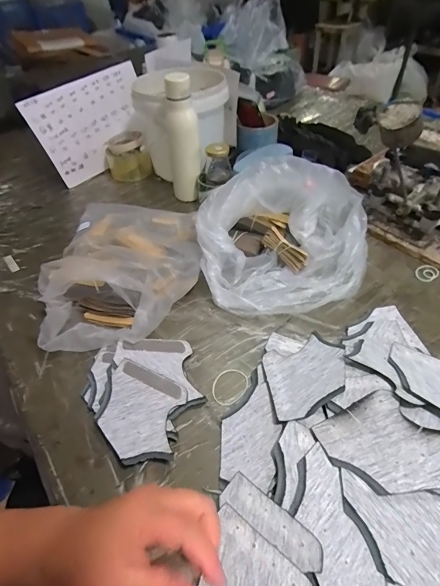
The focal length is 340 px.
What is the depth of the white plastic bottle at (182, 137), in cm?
71.3
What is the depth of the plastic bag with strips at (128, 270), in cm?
57.9
